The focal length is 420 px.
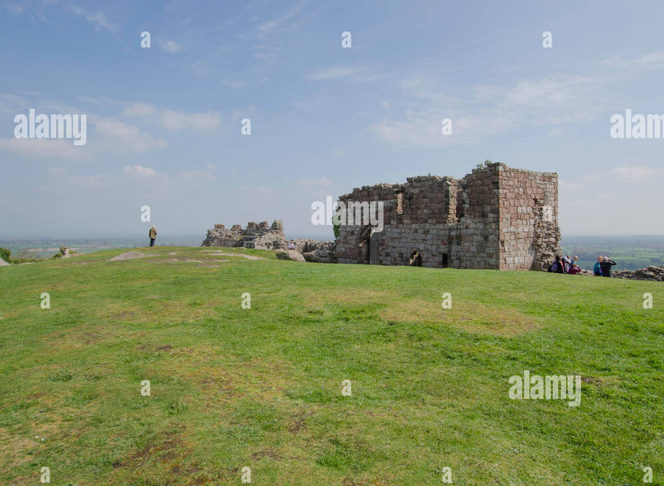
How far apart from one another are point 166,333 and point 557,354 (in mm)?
9232

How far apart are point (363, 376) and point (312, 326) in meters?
3.10

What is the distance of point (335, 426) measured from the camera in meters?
6.45

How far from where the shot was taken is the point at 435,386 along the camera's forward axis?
24.9ft

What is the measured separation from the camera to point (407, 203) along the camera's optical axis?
27.3m

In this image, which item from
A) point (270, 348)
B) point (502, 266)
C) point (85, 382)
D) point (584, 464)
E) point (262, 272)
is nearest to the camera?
point (584, 464)

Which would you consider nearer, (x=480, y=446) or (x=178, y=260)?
(x=480, y=446)

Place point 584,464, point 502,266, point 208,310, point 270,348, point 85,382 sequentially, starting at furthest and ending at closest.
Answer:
point 502,266 → point 208,310 → point 270,348 → point 85,382 → point 584,464

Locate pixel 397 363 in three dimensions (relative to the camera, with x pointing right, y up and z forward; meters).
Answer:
(1.37, -2.52, 8.67)

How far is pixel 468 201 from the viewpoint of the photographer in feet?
77.9

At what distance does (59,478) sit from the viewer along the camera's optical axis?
17.5 feet

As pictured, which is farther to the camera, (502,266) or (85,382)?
(502,266)

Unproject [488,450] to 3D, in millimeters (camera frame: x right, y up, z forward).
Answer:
(2139, -2824, 5607)

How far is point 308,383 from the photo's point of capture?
801cm

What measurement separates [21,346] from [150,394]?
5207 mm

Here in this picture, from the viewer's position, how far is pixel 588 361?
25.8 feet

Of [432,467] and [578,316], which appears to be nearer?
[432,467]

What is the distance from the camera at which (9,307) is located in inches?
564

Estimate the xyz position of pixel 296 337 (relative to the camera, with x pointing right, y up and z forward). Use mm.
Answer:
(-871, -2347, 10484)

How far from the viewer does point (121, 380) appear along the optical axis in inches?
330

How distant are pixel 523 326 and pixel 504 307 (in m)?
1.61

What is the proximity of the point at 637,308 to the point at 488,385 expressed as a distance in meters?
5.58

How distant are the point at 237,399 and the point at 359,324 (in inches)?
169
